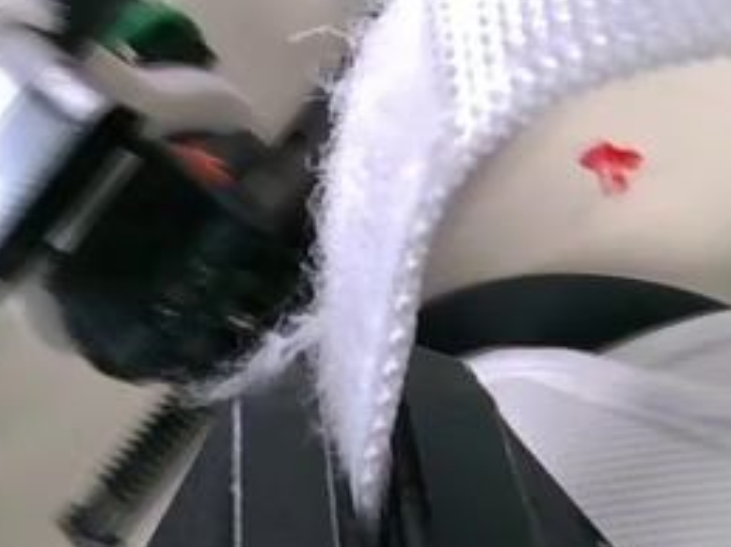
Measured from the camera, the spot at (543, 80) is 7.0 cm away.
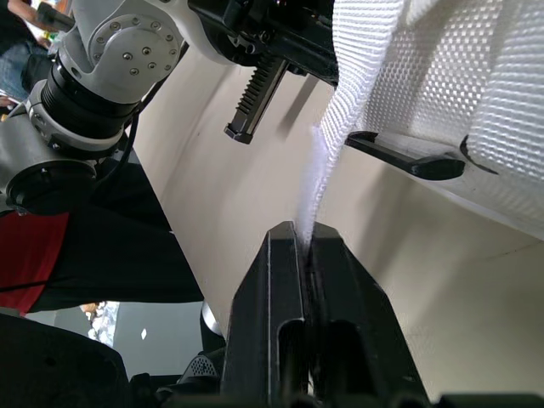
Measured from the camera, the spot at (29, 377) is 18.7 cm away.
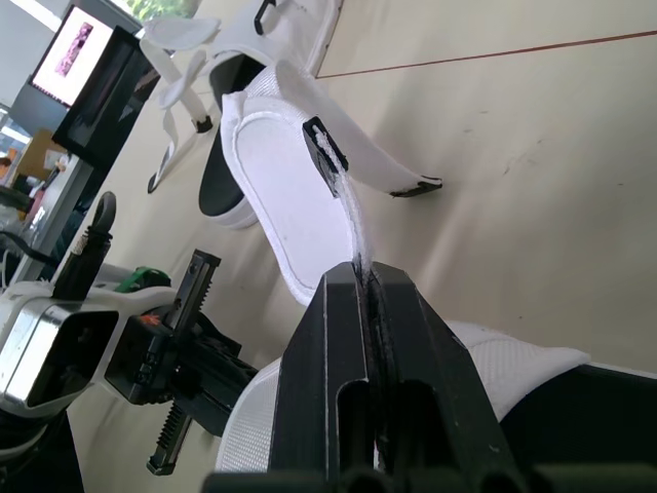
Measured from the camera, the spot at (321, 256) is 12.4 cm away.
